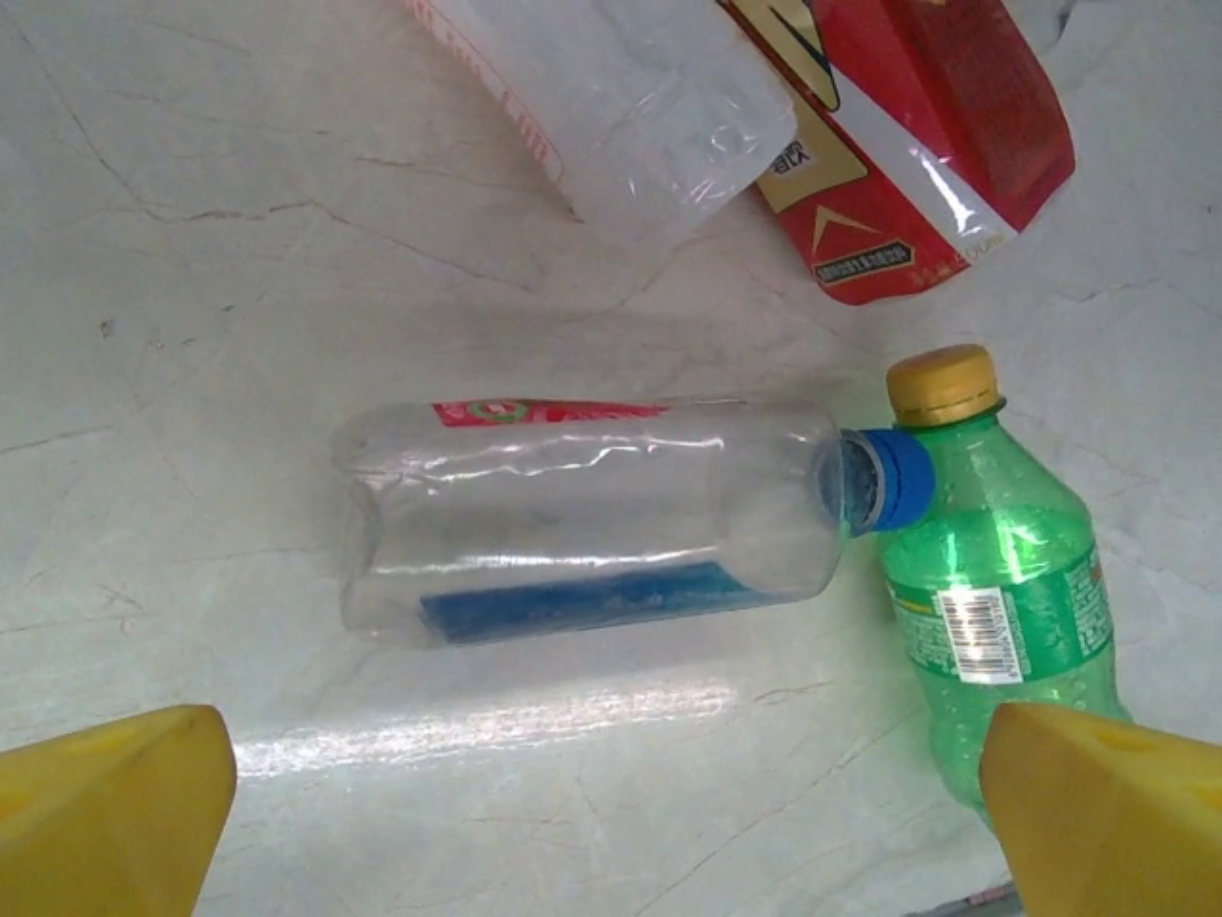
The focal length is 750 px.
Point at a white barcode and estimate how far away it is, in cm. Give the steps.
Location: (982, 631)
Endpoints: (951, 643), (1010, 629)
Size in the image = sqrt((1010 - 951)^2 + (643 - 629)^2) = 61 px
True size: about 1.7 cm
Depth = focal length * true size / size in the image = 750 * 1.7 / 61 = 20.9 cm
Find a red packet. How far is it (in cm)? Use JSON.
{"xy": [917, 136], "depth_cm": 17.8}
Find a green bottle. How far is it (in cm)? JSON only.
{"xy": [993, 575], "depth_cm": 21.2}
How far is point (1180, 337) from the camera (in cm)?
32.1
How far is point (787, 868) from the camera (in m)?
0.252
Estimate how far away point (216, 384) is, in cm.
17.8
